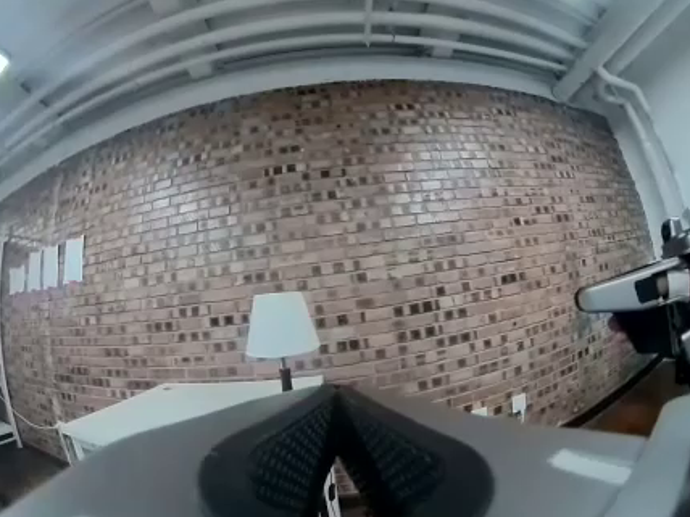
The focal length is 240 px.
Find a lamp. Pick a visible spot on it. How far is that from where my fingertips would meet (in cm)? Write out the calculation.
Where the fingertips would meet: at (350, 379), depth ≈ 11.0 cm
Lamp: at (281, 332), depth ≈ 61.6 cm
Forward = object depth - fingertip depth = 61.6 - 11.0 = 50.6 cm
Right of the fingertips ≈ -14.5 cm
Down from the fingertips ≈ 11.7 cm
Total distance = √(forward² + right² + down²) = √(50.6² + (-14.5)² + 11.7²) = 53.9 cm
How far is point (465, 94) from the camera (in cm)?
131.8
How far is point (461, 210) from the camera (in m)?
1.180
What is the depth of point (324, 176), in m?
1.193
